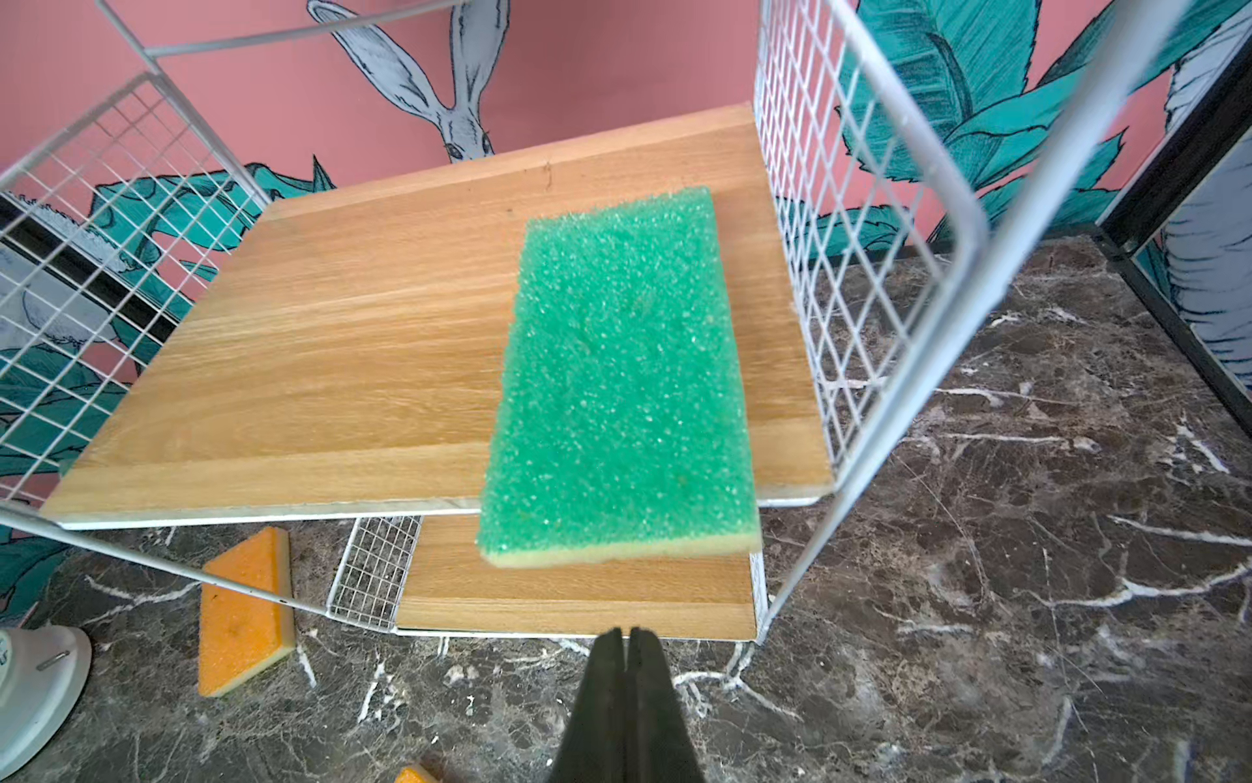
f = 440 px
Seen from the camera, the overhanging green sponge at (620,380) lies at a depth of 0.122 m.
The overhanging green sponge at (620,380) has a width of 0.067 m.
